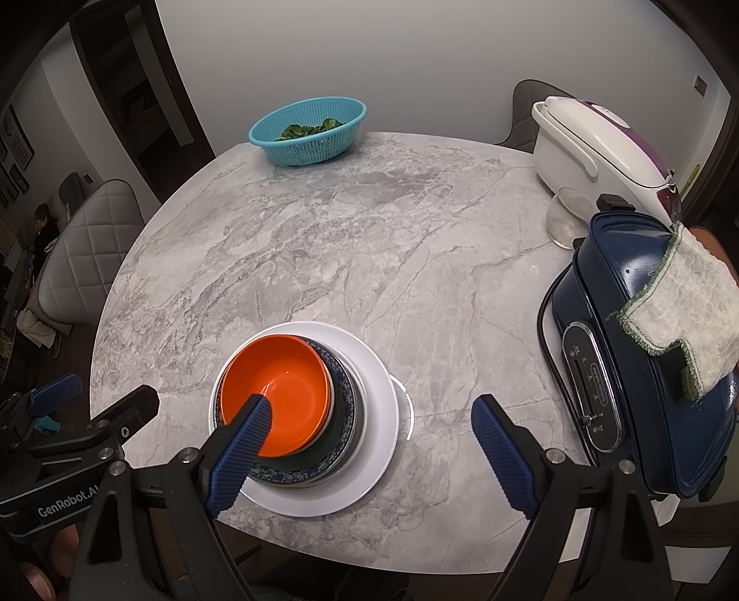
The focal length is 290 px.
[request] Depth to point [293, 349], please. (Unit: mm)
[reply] 257 mm.
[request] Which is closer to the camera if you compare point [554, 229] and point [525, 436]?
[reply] Point [525, 436].
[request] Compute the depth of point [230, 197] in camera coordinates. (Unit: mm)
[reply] 505 mm.
